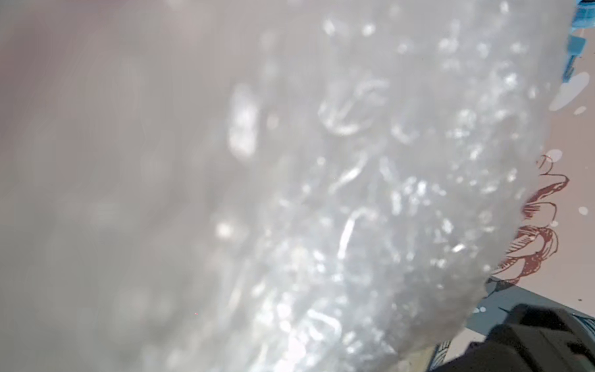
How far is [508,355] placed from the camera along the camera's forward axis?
13.3 cm

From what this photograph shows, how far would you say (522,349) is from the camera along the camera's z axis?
0.139m

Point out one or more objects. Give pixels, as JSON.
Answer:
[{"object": "wrap", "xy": [255, 166]}]

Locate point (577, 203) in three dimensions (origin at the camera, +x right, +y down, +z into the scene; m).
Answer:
(0.400, 0.028, 0.763)

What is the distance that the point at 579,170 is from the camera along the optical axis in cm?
77.2

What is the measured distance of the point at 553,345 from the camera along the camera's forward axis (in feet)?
0.469

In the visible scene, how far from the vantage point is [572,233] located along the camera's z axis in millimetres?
758

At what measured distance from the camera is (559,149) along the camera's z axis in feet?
2.588

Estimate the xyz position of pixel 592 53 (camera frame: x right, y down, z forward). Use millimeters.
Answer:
(431, -184, 802)

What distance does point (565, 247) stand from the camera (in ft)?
2.486

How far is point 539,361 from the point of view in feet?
0.443
